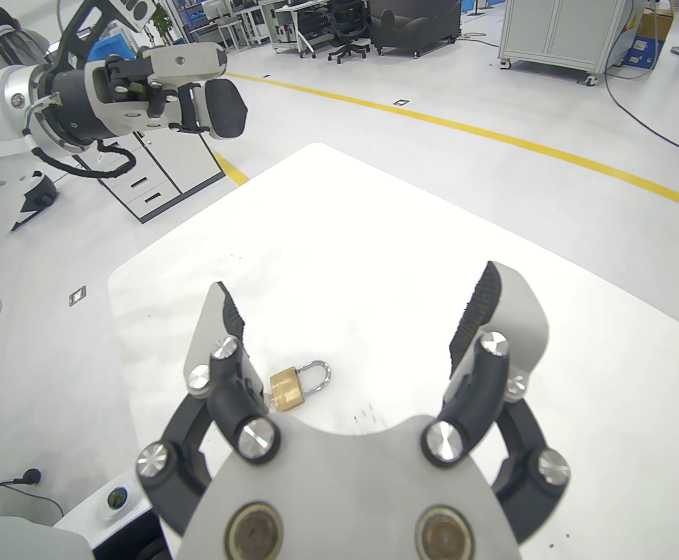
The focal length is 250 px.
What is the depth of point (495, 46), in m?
2.990
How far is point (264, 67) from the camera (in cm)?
453.3
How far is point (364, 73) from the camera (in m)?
3.256
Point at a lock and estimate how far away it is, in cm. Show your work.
Pixel: (286, 395)
Edges: (289, 368), (304, 398)
Size in the image = √((304 − 289)² + (398 − 368)²) = 34 px
Actual size ≈ 4.2 cm
Distance from the camera = focal length × actual size ÷ size in the image = 250 × 4.2 ÷ 34 = 30.9 cm
